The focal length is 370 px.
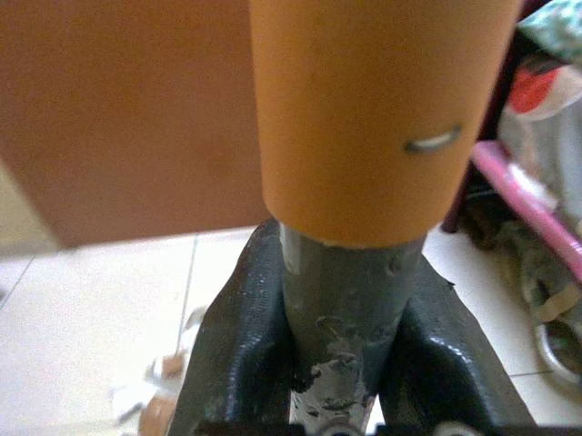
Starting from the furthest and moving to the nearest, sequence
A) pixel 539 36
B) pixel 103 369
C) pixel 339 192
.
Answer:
pixel 103 369
pixel 539 36
pixel 339 192

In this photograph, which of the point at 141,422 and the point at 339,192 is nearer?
the point at 339,192

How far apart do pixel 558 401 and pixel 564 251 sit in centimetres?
34.4

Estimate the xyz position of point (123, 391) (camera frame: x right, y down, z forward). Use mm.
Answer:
(-404, 405, 857)

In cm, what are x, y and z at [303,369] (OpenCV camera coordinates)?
(0.1, 2.7, 6.7)

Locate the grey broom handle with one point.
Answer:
(350, 290)

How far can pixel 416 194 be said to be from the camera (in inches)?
2.09

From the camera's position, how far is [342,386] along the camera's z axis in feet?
0.22

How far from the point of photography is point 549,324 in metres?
0.82

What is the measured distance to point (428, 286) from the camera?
6.7 centimetres

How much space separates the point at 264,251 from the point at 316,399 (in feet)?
0.10

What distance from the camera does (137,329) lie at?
0.98 m

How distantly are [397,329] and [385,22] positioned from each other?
0.05 m

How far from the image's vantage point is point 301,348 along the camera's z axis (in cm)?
6.4

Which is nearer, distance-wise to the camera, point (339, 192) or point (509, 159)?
point (339, 192)

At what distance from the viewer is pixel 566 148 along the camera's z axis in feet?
2.27

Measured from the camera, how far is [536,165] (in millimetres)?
769
